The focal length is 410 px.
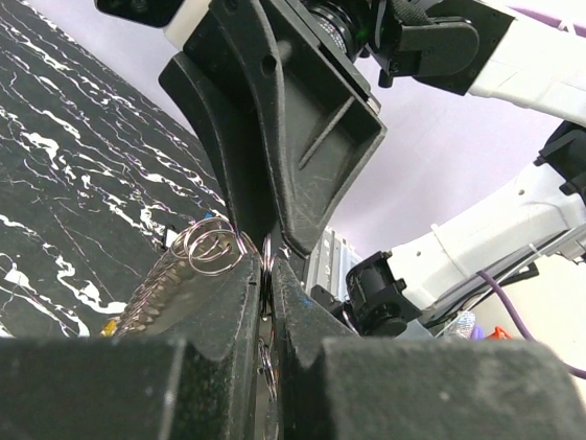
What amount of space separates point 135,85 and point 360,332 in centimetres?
71.2

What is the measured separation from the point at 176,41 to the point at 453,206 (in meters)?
0.653

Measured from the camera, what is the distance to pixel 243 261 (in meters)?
0.135

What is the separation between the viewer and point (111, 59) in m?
0.676

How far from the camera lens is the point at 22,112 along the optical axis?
458 mm

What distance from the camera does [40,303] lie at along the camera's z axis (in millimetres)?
328

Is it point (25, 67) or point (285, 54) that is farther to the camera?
point (25, 67)

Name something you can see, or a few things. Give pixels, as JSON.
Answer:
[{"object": "keyring", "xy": [211, 245]}]

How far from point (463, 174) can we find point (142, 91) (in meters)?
0.573

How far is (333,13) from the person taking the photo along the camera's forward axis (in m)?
0.242

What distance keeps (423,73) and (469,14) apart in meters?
0.044

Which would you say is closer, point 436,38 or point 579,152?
point 436,38

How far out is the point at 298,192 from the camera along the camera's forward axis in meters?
0.170

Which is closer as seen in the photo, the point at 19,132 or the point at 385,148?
the point at 19,132

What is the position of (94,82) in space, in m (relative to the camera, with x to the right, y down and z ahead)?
(-0.302, -0.210, 0.602)

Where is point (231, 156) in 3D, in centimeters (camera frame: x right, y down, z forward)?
(-2.9, -3.0, 19.2)

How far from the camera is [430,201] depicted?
75.9 cm

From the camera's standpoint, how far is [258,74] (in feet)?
0.585
